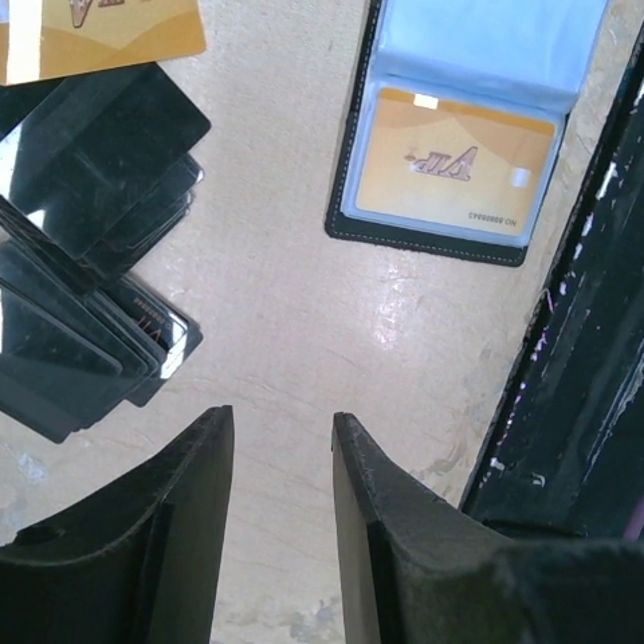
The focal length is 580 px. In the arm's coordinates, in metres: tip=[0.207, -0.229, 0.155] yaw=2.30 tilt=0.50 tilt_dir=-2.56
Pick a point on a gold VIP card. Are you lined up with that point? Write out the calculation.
Gold VIP card: pixel (52, 39)
Spot straight below the gripper: (269, 275)
Gap right in the picture ≈ -0.086 m
Gap up in the picture ≈ 0.102 m
Picture right, in the arm's axes = (cos(yaw), sin(yaw)) = (cos(2.30), sin(2.30)) = (-0.666, 0.746)
Picture up, in the arm's axes = (-sin(yaw), cos(yaw)) = (-0.746, -0.666)
Move = gap right · picture right + gap up · picture up = -0.086 · (-0.666, 0.746) + 0.102 · (-0.746, -0.666) = (-0.019, -0.132) m
Goal = tip + move = (0.207, -0.229) + (-0.019, -0.132) = (0.188, -0.361) m
Length of the move = √((-0.019)² + (-0.132)²) = 0.133 m
Lined up (within 0.02 m)? 0.133 ≥ 0.02, so no
